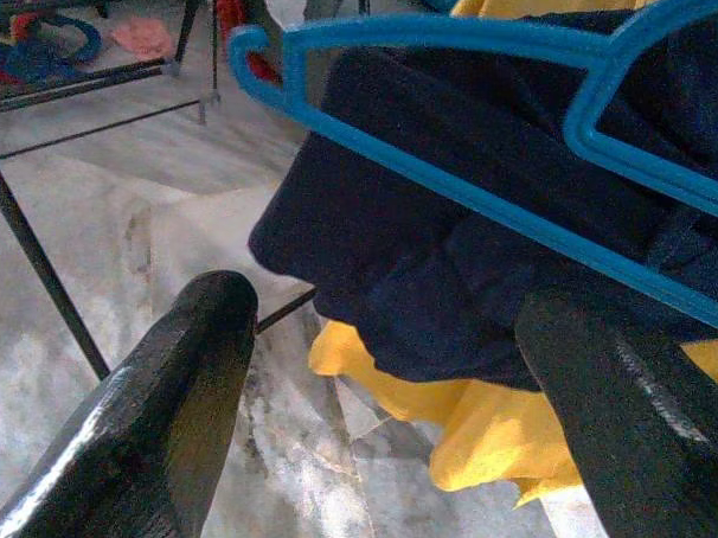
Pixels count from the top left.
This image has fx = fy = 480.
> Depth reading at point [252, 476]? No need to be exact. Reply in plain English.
The distance from the camera to point [252, 476] is 0.70 m.
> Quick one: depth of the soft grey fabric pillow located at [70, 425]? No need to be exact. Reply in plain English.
I can't see the soft grey fabric pillow here.
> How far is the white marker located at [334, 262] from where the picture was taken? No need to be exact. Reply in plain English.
I can't see the white marker here.
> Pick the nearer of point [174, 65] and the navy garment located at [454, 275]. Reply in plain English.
In the depth comparison of point [174, 65] and the navy garment located at [454, 275], the closer one is the navy garment located at [454, 275].
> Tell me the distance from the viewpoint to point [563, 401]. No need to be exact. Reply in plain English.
From the viewpoint of this photo, point [563, 401] is 0.08 m away.
